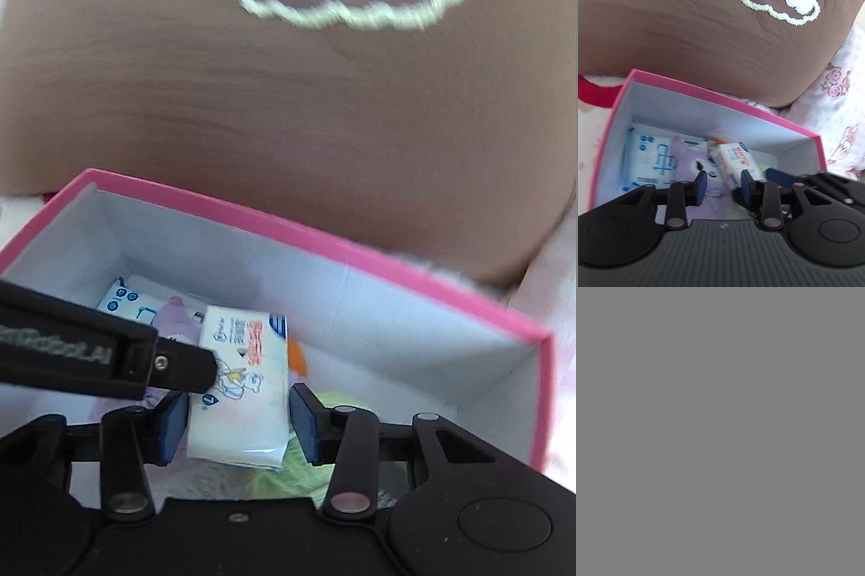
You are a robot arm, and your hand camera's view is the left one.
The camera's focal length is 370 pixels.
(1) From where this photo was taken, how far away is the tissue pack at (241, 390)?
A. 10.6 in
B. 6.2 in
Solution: B
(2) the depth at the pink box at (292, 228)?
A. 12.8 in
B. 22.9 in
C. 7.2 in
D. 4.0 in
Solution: C
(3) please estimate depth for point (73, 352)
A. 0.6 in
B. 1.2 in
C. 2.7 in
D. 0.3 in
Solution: C
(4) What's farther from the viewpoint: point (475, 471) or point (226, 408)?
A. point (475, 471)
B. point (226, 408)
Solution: B
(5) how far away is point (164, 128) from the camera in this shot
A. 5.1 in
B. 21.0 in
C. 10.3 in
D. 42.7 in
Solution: C
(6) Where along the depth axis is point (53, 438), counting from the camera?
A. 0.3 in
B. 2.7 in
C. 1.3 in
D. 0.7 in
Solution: B
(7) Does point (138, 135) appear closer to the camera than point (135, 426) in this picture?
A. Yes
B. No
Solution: B
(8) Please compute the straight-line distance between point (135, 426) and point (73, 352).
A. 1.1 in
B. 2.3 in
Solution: A
